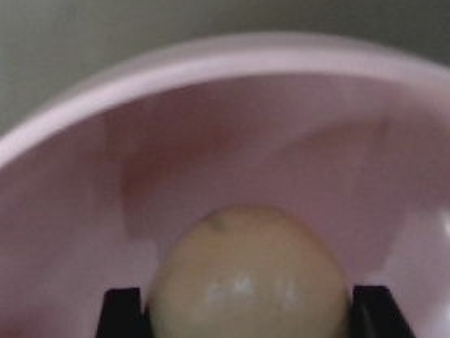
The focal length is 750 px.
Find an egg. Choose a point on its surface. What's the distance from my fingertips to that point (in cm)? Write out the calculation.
Where the fingertips would meet: pixel (244, 332), depth ≈ 16.0 cm
Egg: pixel (249, 294), depth ≈ 13.3 cm
Forward = object depth − fingertip depth = 13.3 − 16.0 = -2.7 cm
Right of the fingertips ≈ -0.1 cm
Down from the fingertips ≈ -1.7 cm
Total distance = √(forward² + right² + down²) = √((-2.7)² + (-0.1)² + (-1.7)²) = 3.2 cm
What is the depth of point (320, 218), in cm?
16.3
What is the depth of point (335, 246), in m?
0.165
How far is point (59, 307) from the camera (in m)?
0.158
